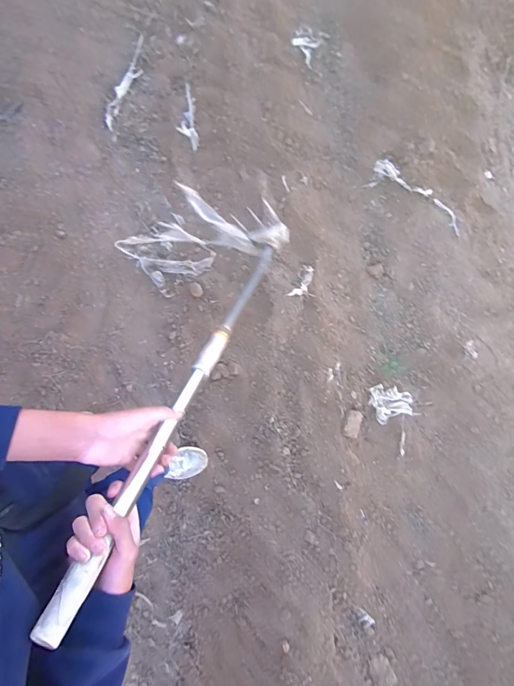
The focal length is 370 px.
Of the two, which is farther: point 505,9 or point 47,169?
point 505,9

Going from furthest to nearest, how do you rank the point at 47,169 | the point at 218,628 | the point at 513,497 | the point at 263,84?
1. the point at 263,84
2. the point at 47,169
3. the point at 513,497
4. the point at 218,628

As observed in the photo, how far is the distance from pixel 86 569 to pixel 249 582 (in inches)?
38.52

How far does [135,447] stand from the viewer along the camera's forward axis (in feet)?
1.558

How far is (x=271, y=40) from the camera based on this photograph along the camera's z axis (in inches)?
63.14

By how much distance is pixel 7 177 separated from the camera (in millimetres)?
1390

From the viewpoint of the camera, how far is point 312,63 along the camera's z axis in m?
1.636

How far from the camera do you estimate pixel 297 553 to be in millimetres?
1184

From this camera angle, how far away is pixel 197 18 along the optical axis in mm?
1620

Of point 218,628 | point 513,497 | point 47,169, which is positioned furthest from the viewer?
point 47,169

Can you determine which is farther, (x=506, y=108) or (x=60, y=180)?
(x=506, y=108)

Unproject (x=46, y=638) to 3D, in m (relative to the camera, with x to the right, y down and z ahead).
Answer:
(-0.182, 0.255, 0.318)

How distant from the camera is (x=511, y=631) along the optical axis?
3.783 ft

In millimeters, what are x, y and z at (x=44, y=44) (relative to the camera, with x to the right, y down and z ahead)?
(-892, -1252, 1543)

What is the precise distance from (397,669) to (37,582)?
124.8 cm

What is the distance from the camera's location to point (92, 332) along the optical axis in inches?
51.47

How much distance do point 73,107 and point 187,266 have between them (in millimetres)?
820

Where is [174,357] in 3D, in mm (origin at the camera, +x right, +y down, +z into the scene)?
(-305, 54, 1356)

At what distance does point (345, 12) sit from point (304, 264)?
4.155 ft

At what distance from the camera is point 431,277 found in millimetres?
1449

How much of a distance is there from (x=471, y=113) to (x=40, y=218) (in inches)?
70.28

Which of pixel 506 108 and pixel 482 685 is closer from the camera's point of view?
pixel 482 685

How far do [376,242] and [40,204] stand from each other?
132.1 centimetres
